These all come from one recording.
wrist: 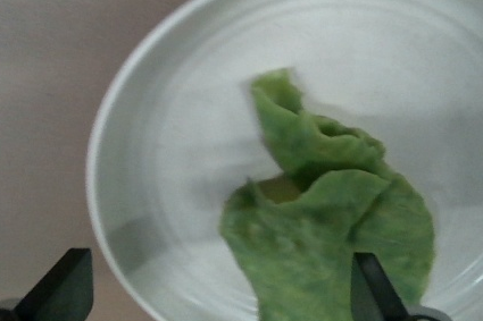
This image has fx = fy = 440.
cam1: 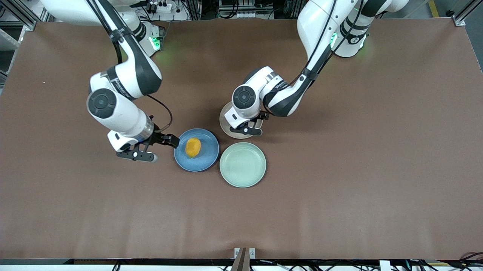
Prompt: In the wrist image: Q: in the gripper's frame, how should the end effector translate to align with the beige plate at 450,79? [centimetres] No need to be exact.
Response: right: 9 cm, up: 7 cm

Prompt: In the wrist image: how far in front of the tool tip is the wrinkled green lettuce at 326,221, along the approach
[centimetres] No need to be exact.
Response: 2 cm

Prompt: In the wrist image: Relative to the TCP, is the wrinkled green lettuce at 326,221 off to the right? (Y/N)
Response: Y

